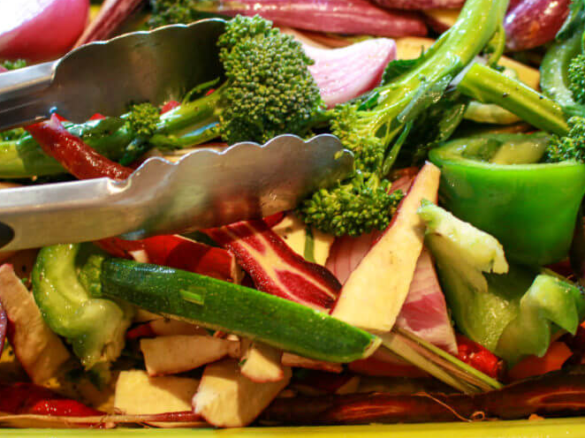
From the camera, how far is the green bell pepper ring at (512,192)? 10.2 inches
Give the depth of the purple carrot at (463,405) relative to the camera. 10.6 inches
